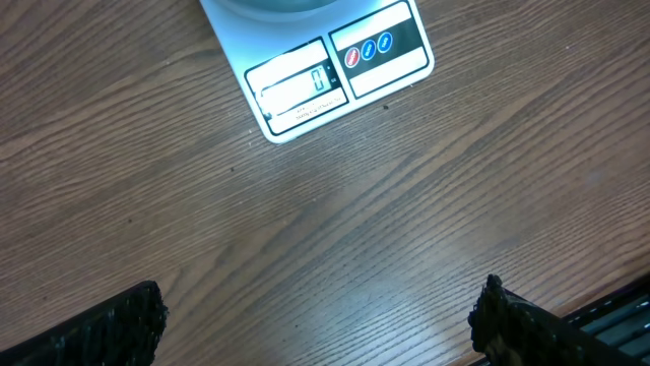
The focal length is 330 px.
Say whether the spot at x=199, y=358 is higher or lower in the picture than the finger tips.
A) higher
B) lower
B
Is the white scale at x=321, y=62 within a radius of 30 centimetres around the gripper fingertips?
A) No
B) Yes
B
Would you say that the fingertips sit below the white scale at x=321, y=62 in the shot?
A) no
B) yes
B
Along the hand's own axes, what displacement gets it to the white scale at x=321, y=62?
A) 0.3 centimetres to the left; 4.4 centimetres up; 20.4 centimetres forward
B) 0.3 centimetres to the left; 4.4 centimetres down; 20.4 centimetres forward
A
